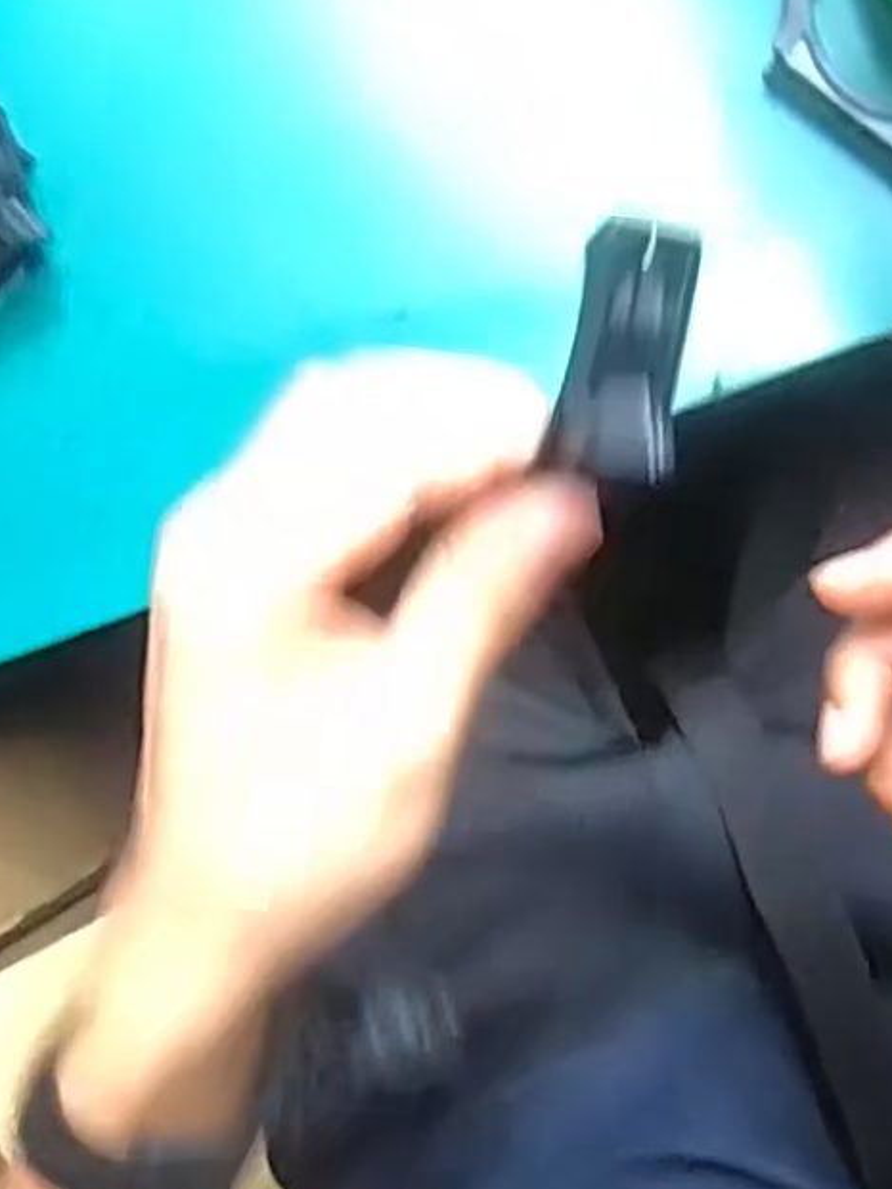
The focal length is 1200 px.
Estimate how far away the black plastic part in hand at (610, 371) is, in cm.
22.2
